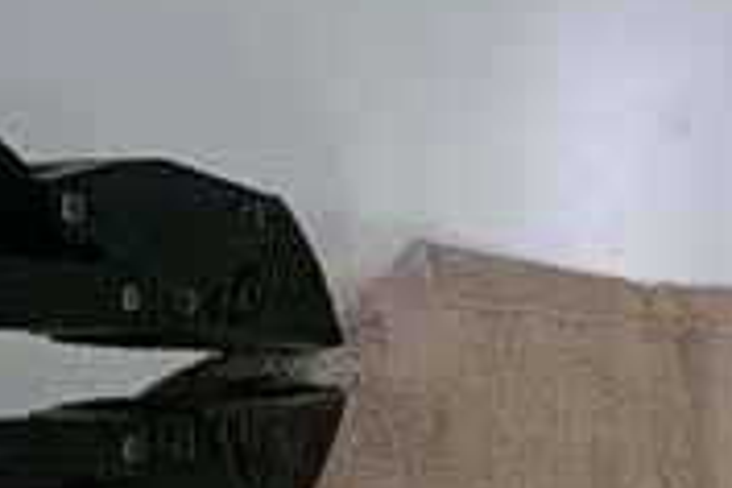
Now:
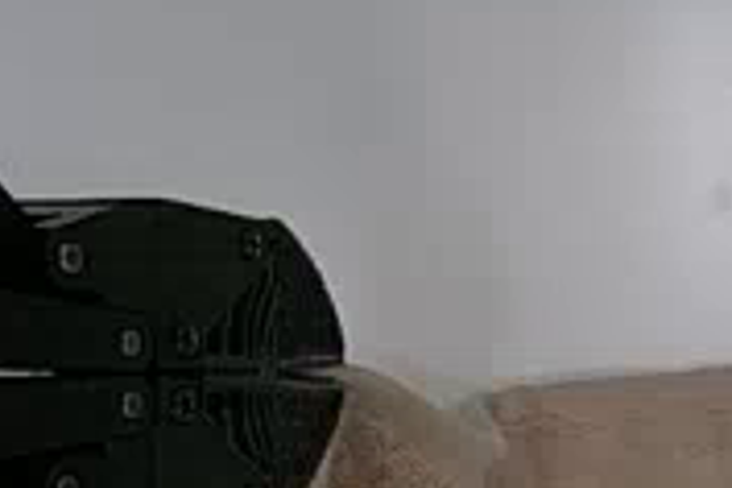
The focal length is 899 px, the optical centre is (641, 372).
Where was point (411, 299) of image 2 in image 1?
[281, 169]
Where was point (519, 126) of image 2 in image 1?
out of view
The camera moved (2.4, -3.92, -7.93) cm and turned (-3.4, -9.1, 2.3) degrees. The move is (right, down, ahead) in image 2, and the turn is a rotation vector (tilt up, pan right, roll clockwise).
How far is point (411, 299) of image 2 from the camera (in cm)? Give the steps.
Same point in image 1: (281, 169)
Lens distortion: small
With the camera's turn undone = (281, 169) rotated by (3.4, 9.1, -2.3) degrees = (426, 135)
Disparity in y = 135 − 299 = -164 px
Pixels from centre = 135 − 372 = -237 px
Depth = (focal length × move down − pixels from centre × move ahead) / disparity = (899 × (-3.92) − (-237) × (-7.93)) / (-164) = (-3524.08 − 1879.41) / (-164) = -5403.49 / (-164) = 32.9 cm
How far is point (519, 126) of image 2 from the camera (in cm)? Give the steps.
Same point in image 1: out of view, so can't triangulate
Depth by eye ≈ 36.2 cm
